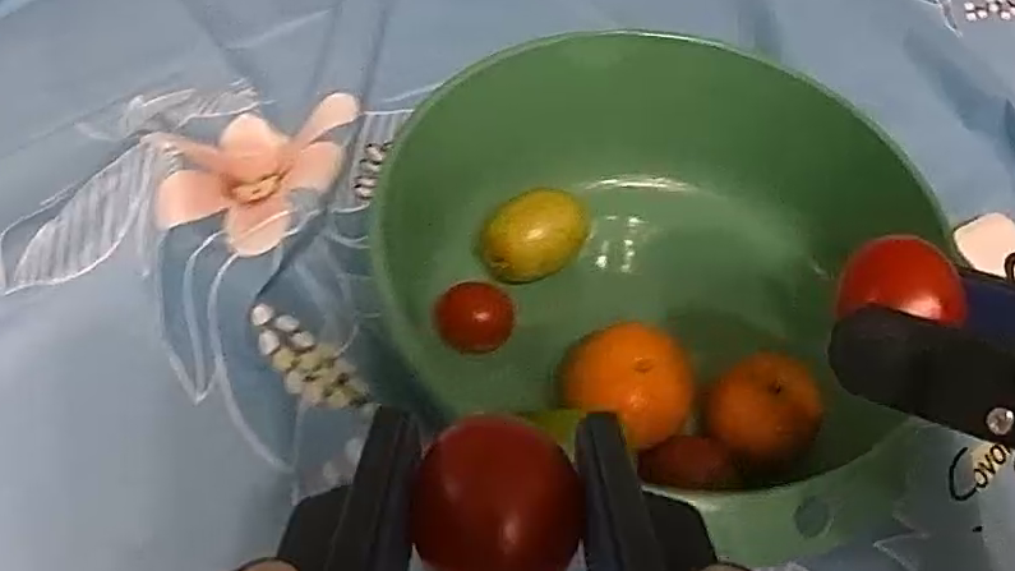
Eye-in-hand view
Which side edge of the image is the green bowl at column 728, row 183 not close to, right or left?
left

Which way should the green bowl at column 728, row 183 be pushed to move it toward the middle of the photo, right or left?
left

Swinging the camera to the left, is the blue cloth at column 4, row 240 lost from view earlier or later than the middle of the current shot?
later

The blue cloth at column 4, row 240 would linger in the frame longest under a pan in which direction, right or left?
left

